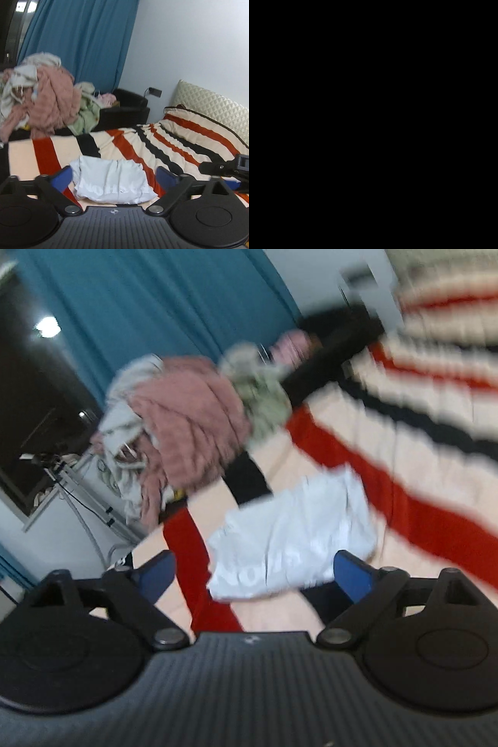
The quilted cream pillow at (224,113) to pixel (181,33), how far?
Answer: Approx. 1.02 m
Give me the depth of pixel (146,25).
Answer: Approx. 1.66 m
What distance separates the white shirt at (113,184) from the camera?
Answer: Approx. 0.46 m
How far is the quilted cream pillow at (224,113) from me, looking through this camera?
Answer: Approx. 1.09 m
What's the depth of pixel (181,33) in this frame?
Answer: Approx. 1.34 m
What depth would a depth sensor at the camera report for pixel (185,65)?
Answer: Approx. 1.40 m
